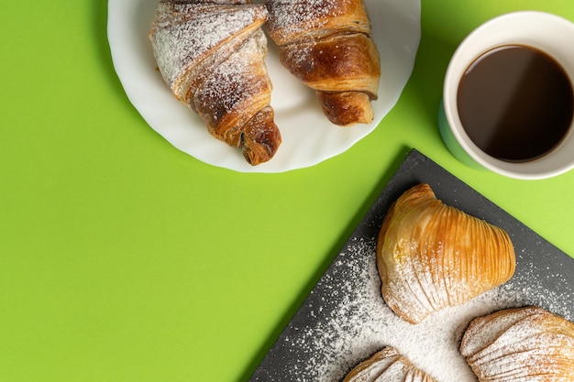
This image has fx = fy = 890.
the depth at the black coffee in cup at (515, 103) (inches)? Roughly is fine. 21 in
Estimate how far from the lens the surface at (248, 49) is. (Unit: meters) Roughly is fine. 0.52 m
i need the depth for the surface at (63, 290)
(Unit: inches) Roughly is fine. 23 in
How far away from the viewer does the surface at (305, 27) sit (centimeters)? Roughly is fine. 52 cm
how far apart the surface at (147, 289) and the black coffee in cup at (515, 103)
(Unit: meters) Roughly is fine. 0.26 m
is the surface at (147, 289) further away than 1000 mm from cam no
